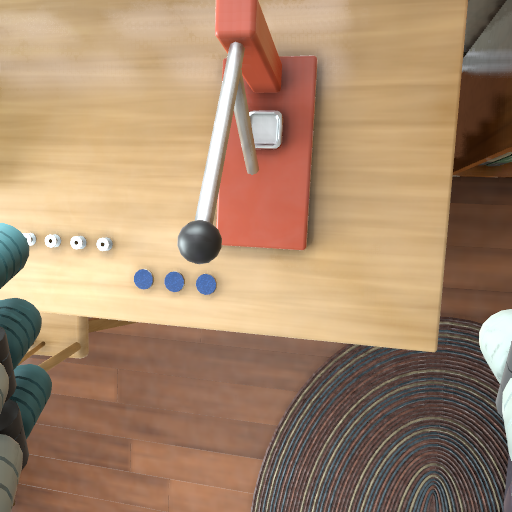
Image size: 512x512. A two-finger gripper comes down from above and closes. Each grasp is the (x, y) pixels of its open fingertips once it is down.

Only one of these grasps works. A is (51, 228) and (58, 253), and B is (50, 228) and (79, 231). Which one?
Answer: A

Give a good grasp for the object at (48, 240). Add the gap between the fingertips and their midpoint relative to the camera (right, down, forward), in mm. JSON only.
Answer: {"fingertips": [[53, 227], [55, 253]], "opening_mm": 41, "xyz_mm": [-321, -24, 669]}

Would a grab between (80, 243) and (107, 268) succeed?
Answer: No

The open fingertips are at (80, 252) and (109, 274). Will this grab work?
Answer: No

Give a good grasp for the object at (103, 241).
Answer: [[93, 244], [118, 244]]

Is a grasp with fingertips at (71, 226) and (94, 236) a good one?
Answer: No

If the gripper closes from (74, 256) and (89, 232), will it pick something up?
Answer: Yes

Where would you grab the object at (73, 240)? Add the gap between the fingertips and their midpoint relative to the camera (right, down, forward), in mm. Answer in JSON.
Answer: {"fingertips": [[78, 229], [81, 255]], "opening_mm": 41, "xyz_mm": [-277, -21, 660]}

